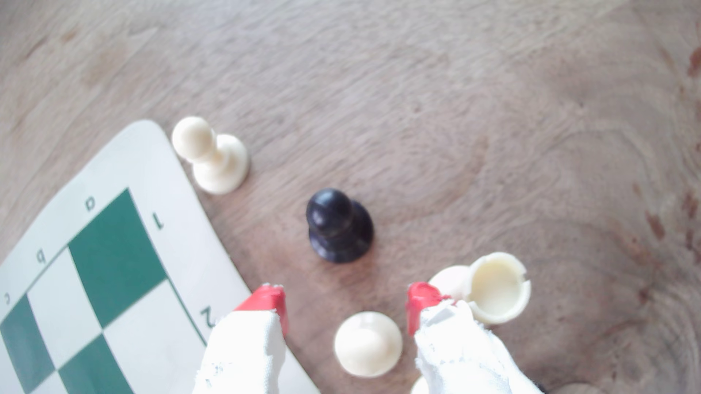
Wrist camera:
What distance is the surface at (188,138) from the camera at? Tell me briefly.
Around 4.4 in.
At what distance from the camera does the surface at (635,102) appear? Tell me briefly.
That's 5.5 in.
Roughly how far is the surface at (316,85) from the surface at (659,185) in the actual scene? Tell me briefly.
~5.1 in
